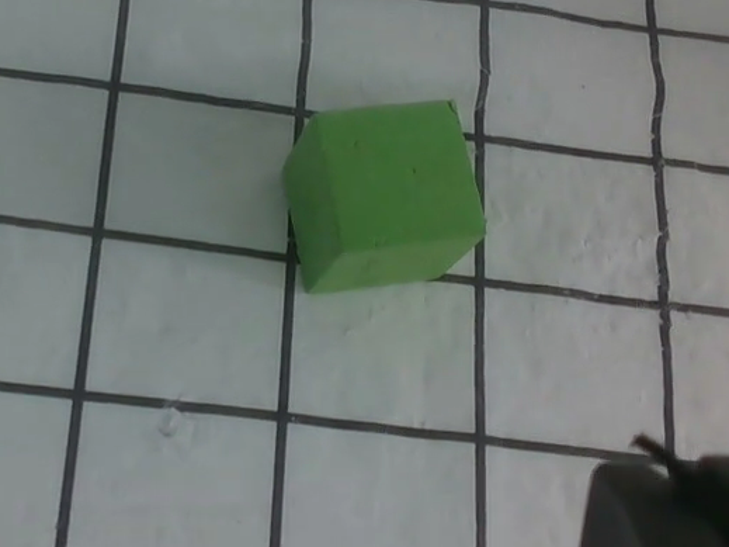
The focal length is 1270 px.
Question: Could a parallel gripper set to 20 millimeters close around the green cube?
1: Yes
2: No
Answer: 2: No

